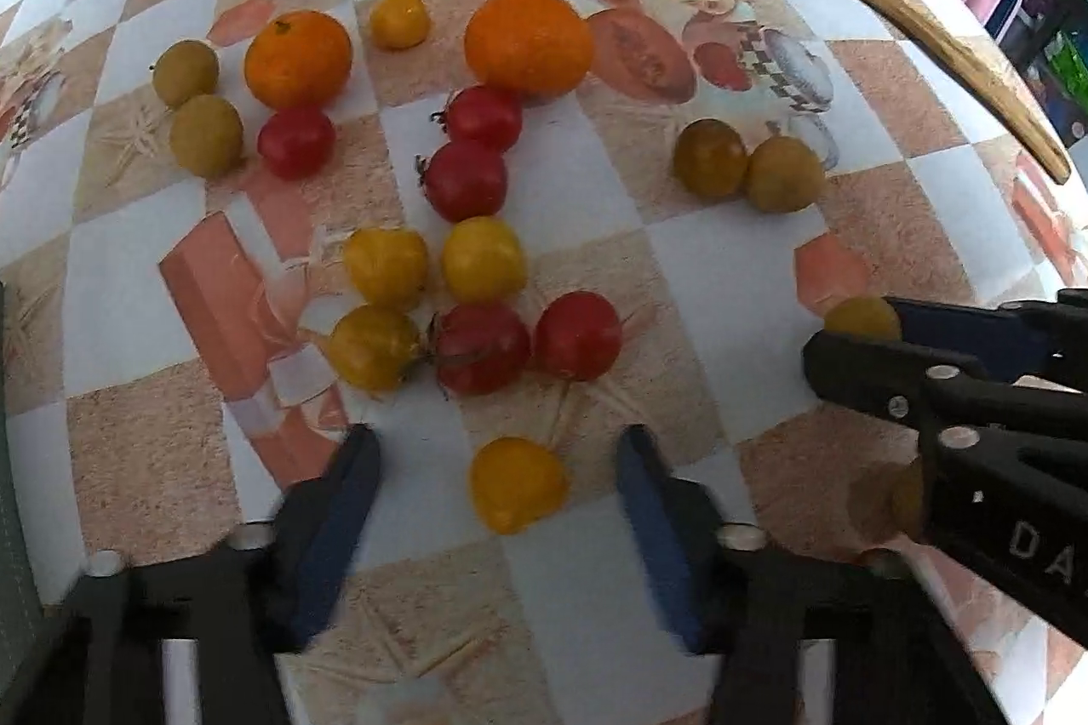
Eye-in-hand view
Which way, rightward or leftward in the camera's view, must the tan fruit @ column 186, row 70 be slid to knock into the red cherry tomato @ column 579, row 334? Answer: Rightward
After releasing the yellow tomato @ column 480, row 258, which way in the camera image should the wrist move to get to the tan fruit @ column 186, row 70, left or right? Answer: Left
